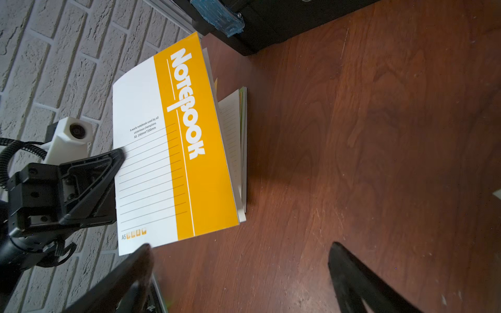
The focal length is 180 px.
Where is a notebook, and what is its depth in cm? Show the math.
Position in the image: (180, 135)
Edges: (178, 42), (182, 239)
Span in the image = √((182 - 178)² + (239 - 42)²) = 197 px
Physical span ≈ 20.8 cm
Depth = focal length × physical span / span in the image = 180 × 20.8 / 197 = 19.0 cm
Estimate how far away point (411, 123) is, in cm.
14.3
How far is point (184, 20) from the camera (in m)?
0.64
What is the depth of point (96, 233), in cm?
54.3
